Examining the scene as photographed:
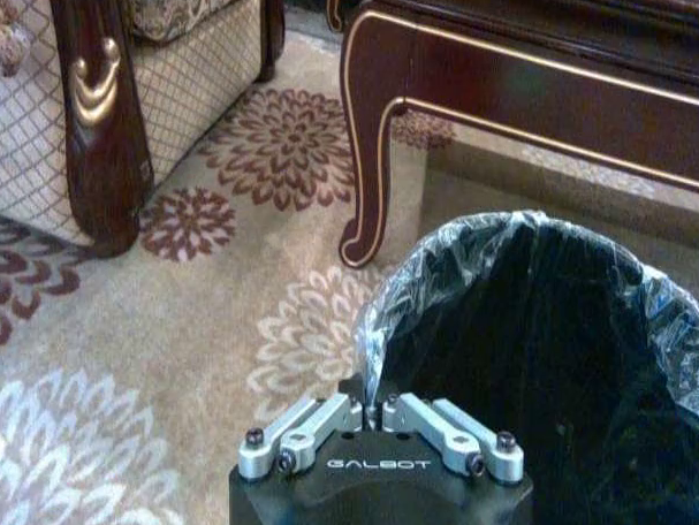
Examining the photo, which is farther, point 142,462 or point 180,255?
point 180,255

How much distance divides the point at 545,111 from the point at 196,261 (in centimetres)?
71.0

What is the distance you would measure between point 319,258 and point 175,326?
1.062 ft

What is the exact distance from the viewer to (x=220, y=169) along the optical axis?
1023 mm

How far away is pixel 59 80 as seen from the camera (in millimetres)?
591

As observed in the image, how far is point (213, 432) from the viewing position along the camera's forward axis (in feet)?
1.96

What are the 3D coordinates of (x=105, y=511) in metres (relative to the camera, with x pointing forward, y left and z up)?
(0.508, 0.336, -0.257)

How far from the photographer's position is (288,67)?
1486 mm

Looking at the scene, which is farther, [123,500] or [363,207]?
[363,207]

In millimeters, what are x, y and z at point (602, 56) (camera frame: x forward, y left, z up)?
(560, -382, 232)

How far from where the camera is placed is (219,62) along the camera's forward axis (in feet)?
3.37

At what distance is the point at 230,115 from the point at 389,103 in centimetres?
71.1

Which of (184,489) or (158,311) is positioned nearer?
(184,489)

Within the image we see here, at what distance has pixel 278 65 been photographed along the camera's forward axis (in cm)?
148.5

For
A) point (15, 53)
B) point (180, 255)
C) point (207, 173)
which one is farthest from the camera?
point (207, 173)

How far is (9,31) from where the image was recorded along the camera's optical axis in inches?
17.88

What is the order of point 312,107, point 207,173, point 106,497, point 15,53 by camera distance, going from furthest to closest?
point 312,107
point 207,173
point 106,497
point 15,53

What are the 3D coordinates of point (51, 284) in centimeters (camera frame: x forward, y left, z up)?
(71.8, 57.9, -3.3)

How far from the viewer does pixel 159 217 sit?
0.88 metres

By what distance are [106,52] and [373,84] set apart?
1.504 ft

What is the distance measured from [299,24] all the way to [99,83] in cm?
134.3

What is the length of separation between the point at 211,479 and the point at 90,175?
0.46m

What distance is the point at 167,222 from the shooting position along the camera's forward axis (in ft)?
2.86
